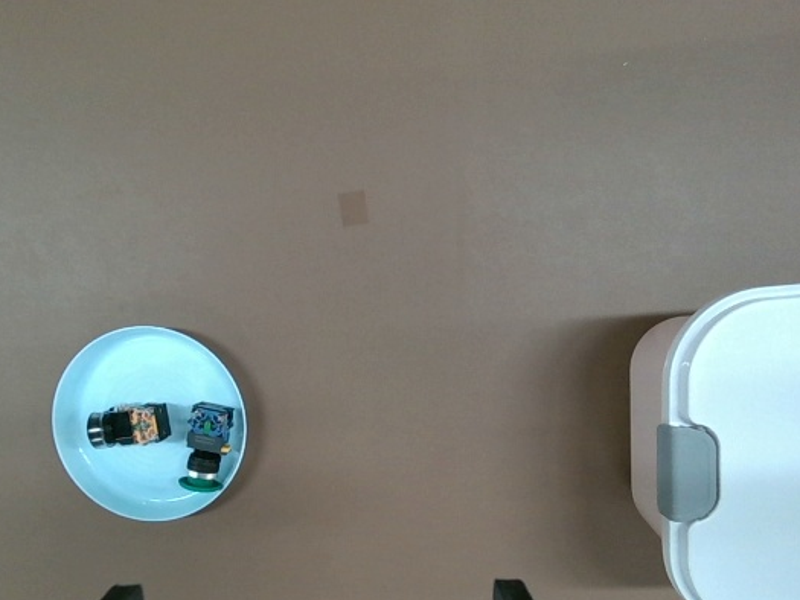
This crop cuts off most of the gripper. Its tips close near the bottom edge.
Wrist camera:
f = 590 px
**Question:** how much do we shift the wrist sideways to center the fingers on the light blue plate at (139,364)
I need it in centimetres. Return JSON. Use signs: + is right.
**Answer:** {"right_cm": -19.9}

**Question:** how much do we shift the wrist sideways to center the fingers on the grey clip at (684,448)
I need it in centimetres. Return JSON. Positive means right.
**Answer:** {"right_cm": 22.2}

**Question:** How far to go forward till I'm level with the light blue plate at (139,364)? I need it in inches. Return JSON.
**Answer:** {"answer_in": 15.7}

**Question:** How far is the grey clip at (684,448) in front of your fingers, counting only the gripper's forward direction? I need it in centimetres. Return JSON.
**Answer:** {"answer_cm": 22.0}

